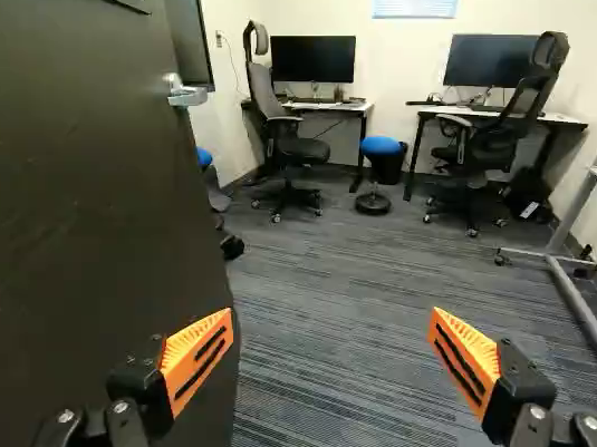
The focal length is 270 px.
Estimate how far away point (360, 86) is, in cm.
268.0
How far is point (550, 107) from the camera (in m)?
2.295
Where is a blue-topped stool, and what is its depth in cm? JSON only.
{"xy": [384, 152], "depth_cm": 199.5}
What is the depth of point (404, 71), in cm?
249.9
